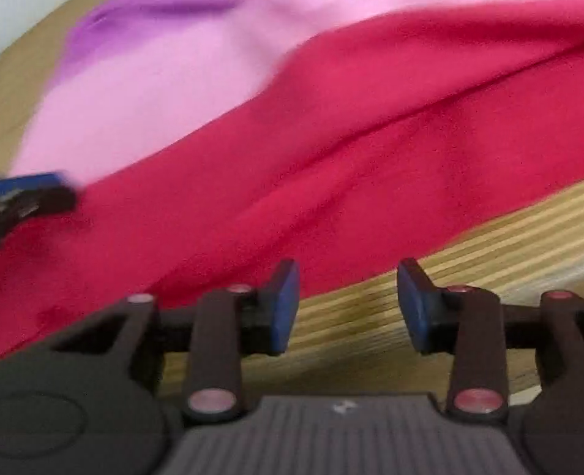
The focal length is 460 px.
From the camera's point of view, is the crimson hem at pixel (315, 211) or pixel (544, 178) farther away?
the crimson hem at pixel (315, 211)
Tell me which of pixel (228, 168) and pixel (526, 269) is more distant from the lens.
pixel (228, 168)
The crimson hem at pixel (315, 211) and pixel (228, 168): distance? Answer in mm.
~55 millimeters
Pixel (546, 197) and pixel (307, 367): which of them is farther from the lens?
pixel (307, 367)
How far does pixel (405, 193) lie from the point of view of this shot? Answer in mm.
~161 millimeters
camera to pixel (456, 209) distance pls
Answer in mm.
~149 millimeters
